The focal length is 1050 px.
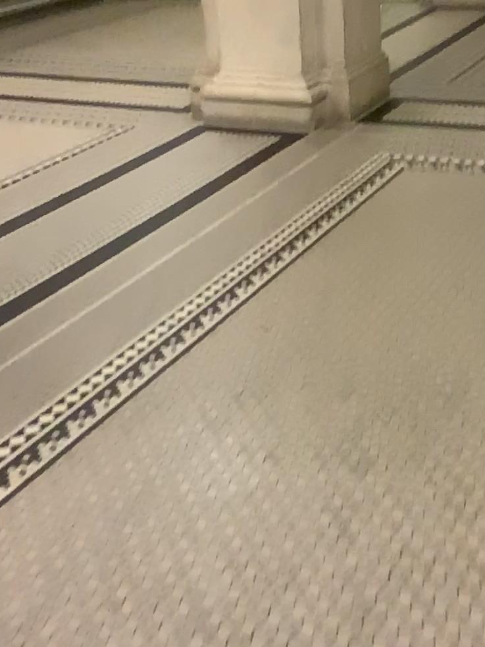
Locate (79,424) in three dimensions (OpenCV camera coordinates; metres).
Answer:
(-0.46, 0.29, 3.04)

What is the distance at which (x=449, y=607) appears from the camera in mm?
2191

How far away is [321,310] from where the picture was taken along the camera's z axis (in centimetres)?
360

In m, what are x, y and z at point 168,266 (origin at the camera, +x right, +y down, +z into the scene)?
(-0.28, -0.22, 4.06)

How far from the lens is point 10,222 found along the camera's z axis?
4.64 metres

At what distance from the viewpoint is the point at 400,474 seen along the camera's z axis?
8.75 ft

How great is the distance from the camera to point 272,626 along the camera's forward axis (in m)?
2.19

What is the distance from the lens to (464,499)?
254cm

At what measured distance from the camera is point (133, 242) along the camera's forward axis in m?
4.32

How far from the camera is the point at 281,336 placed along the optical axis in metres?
3.46

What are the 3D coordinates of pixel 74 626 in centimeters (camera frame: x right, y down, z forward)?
(-35, 64, 225)

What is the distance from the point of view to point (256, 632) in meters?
2.18
